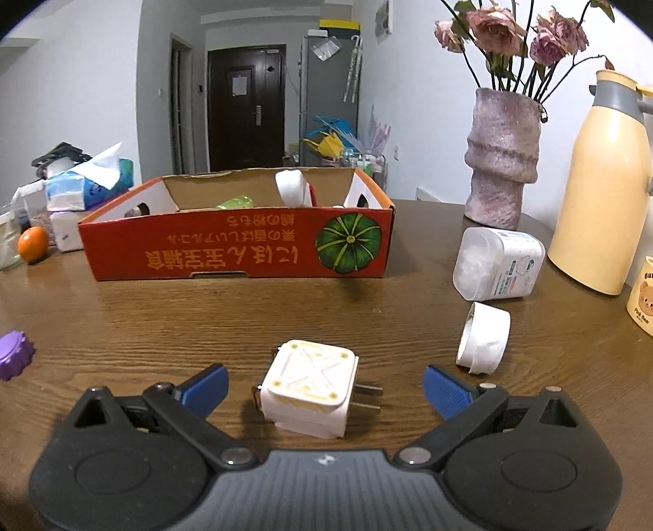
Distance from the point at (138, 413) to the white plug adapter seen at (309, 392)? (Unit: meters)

about 0.080 m

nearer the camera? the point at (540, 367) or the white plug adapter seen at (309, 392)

the white plug adapter seen at (309, 392)

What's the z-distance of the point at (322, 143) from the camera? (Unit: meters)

about 2.385 m

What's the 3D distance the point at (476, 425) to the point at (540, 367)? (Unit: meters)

about 0.182 m

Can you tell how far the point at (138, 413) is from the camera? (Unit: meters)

about 0.075 m

